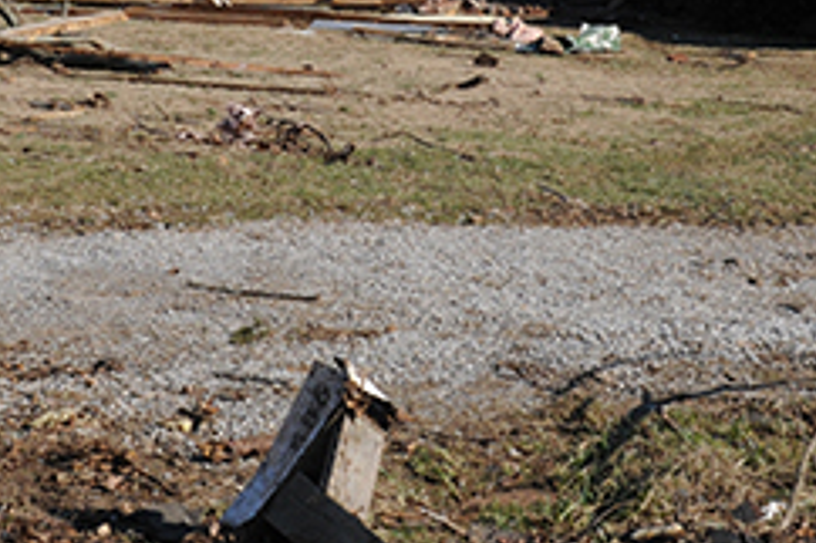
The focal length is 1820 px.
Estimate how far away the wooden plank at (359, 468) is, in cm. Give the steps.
Endpoints: (364, 413), (345, 510)
Actual span: about 23.8 cm
Span in the image = sqrt((364 - 345)^2 + (510 - 413)^2) = 99 px
Depth = focal length * actual span / span in the image = 1820 * 23.8 / 99 = 437.5 cm
